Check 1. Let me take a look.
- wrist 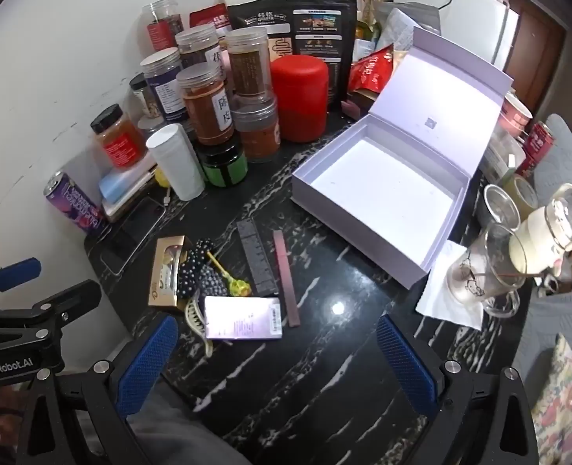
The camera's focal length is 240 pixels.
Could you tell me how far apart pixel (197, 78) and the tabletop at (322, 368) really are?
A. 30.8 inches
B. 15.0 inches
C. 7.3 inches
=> B
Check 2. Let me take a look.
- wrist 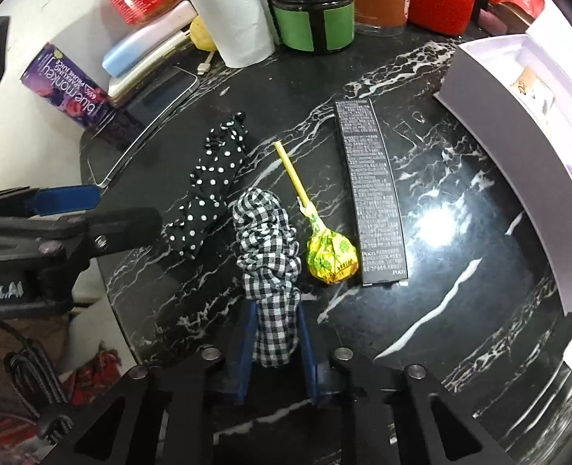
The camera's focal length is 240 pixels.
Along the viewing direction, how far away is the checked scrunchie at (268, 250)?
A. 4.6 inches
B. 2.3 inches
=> A
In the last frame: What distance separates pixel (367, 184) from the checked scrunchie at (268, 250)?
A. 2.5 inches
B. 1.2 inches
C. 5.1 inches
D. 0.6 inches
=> A
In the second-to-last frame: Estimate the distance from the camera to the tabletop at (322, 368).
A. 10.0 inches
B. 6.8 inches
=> A
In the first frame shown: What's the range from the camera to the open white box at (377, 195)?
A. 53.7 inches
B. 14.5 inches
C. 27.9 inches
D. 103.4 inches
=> B
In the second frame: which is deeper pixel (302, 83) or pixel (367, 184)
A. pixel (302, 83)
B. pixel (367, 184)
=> A
